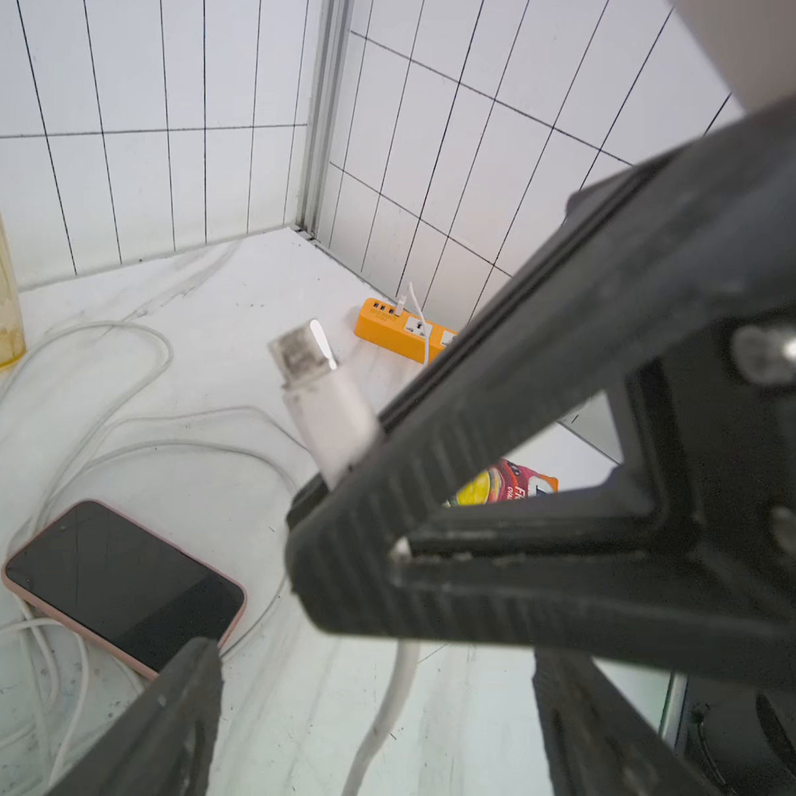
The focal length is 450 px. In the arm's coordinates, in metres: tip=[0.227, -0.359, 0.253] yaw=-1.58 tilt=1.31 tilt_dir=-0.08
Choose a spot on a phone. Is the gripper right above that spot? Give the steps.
Phone: at (97, 573)
Going straight down, the gripper lands at: (356, 650)
Error right in the picture ≈ -0.118 m
Error up in the picture ≈ 0.108 m
Picture right, in the arm's axes = (cos(yaw), sin(yaw)) = (cos(-1.58), sin(-1.58)) = (-0.009, -1.000)
Picture up, in the arm's axes = (-sin(yaw), cos(yaw)) = (1.000, -0.009)
Move = error right × picture right + error up × picture up = -0.118 × (-0.009, -1.000) + 0.108 × (1.000, -0.009) = (0.109, 0.117) m
Target = tip + move = (0.227, -0.359) + (0.109, 0.117) = (0.336, -0.242) m
Distance to move = √(0.109² + 0.117²) = 0.160 m
Lined up (within 0.02 m)? 0.160 ≥ 0.02, so no
